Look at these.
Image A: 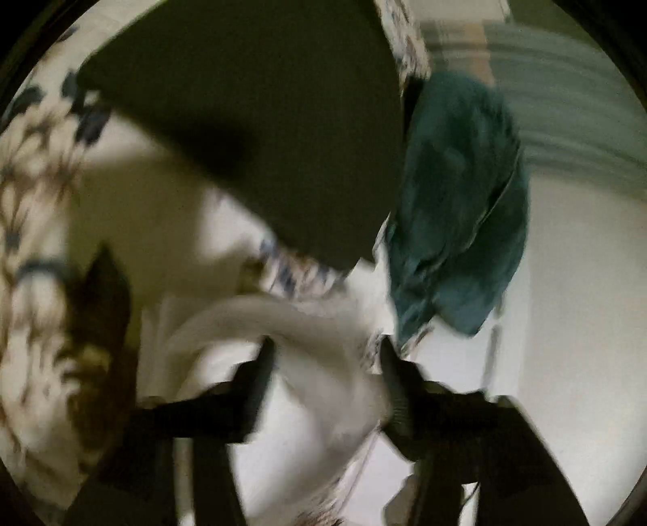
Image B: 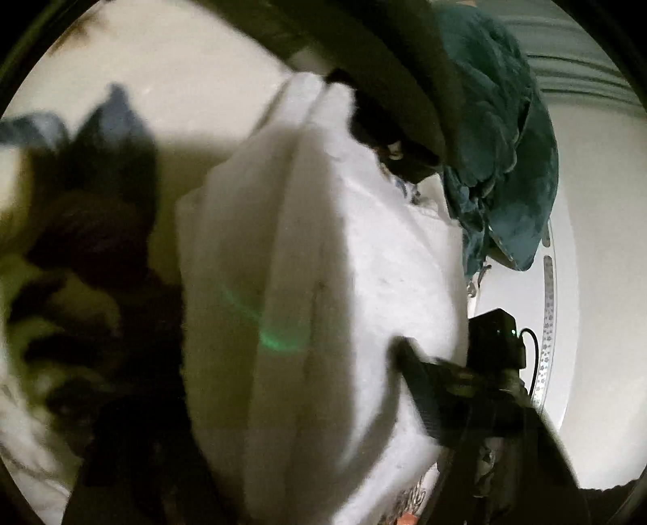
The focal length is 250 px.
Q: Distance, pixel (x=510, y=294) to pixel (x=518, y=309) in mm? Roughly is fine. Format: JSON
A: {"estimate_mm": 73}
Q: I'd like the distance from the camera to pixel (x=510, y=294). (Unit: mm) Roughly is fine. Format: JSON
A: {"estimate_mm": 782}
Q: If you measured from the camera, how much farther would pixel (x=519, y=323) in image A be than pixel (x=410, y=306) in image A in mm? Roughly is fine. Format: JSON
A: {"estimate_mm": 191}
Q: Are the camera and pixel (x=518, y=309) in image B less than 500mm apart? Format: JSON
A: {"estimate": false}
